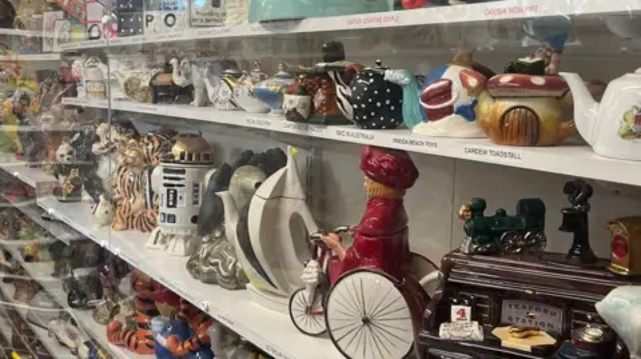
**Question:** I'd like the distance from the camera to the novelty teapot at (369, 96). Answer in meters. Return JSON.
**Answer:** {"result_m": 1.54}

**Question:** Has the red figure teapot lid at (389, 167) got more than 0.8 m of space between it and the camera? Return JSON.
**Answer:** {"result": true}

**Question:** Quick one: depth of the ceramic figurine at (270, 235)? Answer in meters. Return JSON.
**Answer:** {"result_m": 1.79}

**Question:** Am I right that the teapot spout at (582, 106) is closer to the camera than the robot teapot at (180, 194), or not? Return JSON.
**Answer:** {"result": true}

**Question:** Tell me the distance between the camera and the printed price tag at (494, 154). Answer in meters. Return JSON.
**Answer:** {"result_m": 1.33}

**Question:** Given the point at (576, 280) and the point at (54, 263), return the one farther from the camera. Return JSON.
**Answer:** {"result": "point at (54, 263)"}

